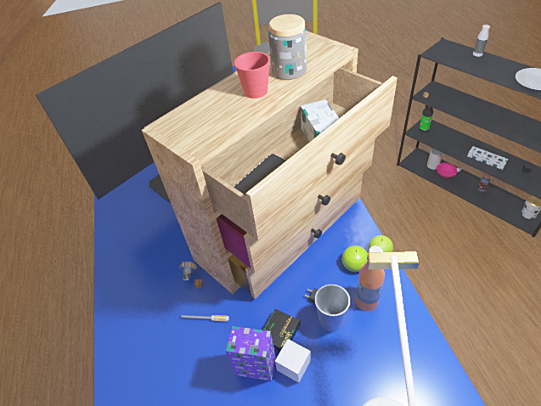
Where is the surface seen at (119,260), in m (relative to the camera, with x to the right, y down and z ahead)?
(-0.461, 0.175, 1.261)

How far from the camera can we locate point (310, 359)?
3.292ft

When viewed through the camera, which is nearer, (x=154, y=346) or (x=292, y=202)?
(x=292, y=202)

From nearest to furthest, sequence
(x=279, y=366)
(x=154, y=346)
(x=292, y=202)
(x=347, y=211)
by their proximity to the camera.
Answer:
(x=292, y=202)
(x=279, y=366)
(x=154, y=346)
(x=347, y=211)

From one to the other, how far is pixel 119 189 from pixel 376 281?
95.6 centimetres

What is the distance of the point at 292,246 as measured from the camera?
1.126 metres

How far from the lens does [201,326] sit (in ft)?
3.588

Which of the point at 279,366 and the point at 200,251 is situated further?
the point at 200,251

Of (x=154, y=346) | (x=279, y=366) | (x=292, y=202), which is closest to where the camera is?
(x=292, y=202)

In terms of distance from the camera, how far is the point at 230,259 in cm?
107.0

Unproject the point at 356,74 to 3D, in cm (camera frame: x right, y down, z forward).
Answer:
(21.2, -31.8, 102.0)

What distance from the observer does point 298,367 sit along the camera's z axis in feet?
3.092

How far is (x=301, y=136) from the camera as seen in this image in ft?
3.452

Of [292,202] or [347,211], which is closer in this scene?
[292,202]

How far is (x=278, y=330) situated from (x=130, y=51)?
0.818 m

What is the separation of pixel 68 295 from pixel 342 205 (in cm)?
162.2

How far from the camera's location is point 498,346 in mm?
1786

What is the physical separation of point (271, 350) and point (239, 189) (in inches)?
14.74

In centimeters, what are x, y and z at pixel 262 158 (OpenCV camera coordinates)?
(-1.9, -10.9, 101.0)

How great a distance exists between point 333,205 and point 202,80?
0.576 m

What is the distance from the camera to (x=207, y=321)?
110.2 centimetres

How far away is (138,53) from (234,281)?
67.3 centimetres

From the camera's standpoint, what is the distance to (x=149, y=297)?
1.165 m
